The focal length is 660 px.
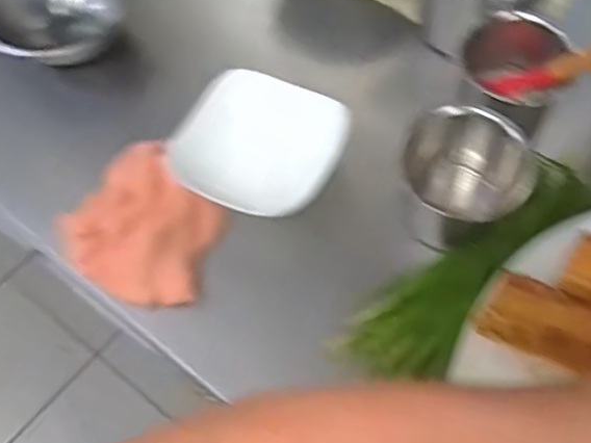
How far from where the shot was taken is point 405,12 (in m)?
0.759

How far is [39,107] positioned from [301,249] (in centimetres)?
138.3

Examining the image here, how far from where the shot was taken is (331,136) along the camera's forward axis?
0.611 m

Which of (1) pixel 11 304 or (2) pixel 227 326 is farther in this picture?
(1) pixel 11 304

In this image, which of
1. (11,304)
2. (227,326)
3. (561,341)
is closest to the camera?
(561,341)

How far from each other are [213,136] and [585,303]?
35.7cm

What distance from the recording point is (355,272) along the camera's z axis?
2.411 ft

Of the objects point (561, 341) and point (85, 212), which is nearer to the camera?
point (561, 341)

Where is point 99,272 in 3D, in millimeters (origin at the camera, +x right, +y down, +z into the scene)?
(-174, 46, 608)

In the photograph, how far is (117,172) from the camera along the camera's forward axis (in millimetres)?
654

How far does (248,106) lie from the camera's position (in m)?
0.621

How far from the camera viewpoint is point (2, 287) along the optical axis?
5.155 feet

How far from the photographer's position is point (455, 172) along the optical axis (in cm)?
62.6

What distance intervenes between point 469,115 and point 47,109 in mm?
1558

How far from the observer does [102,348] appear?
1.512 meters

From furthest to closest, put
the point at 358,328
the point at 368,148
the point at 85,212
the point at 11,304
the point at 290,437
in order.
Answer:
the point at 11,304, the point at 368,148, the point at 85,212, the point at 358,328, the point at 290,437

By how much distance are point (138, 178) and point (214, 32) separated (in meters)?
1.317

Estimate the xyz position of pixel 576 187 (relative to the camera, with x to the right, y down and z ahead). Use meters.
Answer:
(0.280, -0.033, 0.630)

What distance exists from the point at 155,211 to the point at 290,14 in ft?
1.148

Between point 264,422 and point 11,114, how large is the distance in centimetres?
177.4

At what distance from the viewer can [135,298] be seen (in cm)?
60.1

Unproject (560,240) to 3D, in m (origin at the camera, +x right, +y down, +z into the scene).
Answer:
(0.200, 0.015, 0.480)

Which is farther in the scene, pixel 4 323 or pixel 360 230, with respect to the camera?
pixel 4 323
